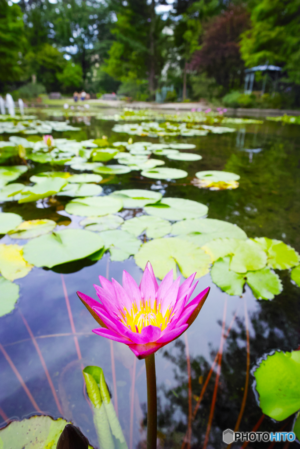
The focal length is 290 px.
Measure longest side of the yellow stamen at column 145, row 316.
5cm
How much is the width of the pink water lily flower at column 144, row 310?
10cm
